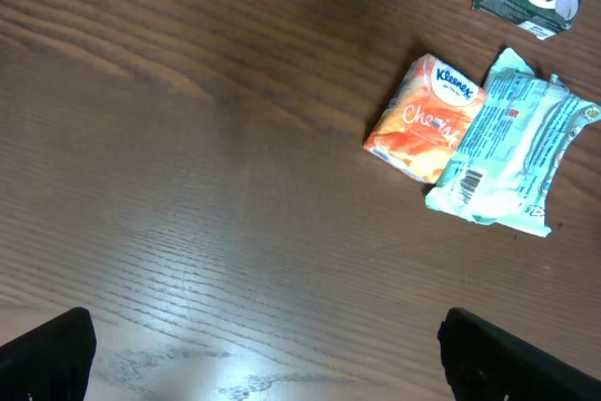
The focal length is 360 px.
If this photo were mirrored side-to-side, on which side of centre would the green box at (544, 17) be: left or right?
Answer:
left
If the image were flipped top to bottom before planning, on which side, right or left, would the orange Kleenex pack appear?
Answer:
right
